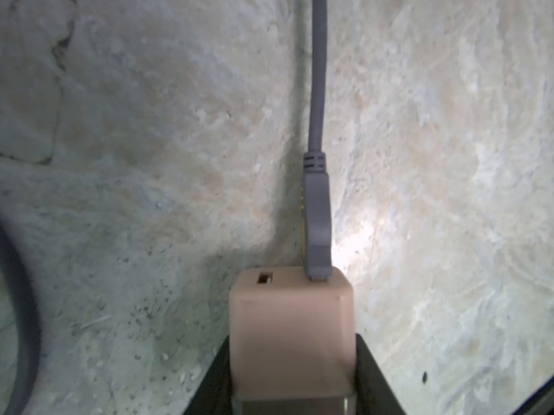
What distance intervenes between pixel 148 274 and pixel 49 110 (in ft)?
0.21

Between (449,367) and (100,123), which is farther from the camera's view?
(449,367)

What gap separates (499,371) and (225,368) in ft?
0.46

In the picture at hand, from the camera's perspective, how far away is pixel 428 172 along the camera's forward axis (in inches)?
3.88

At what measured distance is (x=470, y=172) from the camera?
100 mm

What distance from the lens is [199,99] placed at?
0.293ft

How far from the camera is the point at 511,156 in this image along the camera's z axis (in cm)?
10.1

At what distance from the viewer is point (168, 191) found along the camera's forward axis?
92 mm

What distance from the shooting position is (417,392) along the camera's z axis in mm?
108

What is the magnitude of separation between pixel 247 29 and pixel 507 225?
14.1cm

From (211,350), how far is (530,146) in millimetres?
168

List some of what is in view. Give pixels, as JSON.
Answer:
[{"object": "grey cable", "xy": [316, 89]}]

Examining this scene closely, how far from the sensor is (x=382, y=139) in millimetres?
96

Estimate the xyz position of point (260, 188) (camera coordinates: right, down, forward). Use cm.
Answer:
(-0.6, -0.7, 9.4)

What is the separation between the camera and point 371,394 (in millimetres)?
64

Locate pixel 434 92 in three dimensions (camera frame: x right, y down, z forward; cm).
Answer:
(6.7, -4.6, 9.5)
